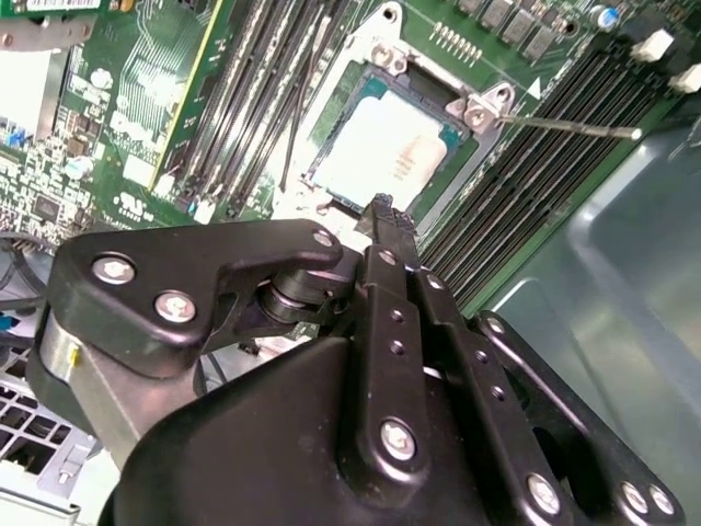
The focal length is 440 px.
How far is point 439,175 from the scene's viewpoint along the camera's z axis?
0.646ft

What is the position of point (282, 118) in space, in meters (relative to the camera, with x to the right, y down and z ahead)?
(-0.029, -0.061, 0.187)

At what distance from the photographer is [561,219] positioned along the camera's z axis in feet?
0.674

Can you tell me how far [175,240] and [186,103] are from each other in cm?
9.6

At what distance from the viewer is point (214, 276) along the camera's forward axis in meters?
0.082

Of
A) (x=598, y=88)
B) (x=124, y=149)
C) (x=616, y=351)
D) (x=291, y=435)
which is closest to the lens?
(x=291, y=435)

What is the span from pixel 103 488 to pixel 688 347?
0.800ft

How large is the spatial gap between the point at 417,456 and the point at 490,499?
1.6cm

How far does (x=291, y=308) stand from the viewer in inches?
4.28

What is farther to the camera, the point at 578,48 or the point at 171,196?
the point at 171,196

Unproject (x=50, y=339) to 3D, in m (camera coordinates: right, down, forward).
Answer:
(-0.050, 0.013, 0.072)

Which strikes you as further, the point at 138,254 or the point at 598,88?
the point at 598,88

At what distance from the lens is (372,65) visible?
17.2 centimetres

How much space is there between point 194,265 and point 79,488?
19.1 cm

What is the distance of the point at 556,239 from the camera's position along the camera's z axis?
207 mm

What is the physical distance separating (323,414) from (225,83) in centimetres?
15.4

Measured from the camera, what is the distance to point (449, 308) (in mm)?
115

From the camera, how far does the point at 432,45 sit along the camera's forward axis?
170 millimetres

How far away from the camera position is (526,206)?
200 mm

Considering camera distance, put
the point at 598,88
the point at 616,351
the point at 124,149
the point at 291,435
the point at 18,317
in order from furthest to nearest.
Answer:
the point at 18,317, the point at 124,149, the point at 598,88, the point at 616,351, the point at 291,435

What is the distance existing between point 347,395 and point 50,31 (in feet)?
0.484

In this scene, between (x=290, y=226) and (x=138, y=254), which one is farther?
(x=290, y=226)

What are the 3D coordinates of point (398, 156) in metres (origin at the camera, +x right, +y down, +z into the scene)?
(0.021, -0.045, 0.186)
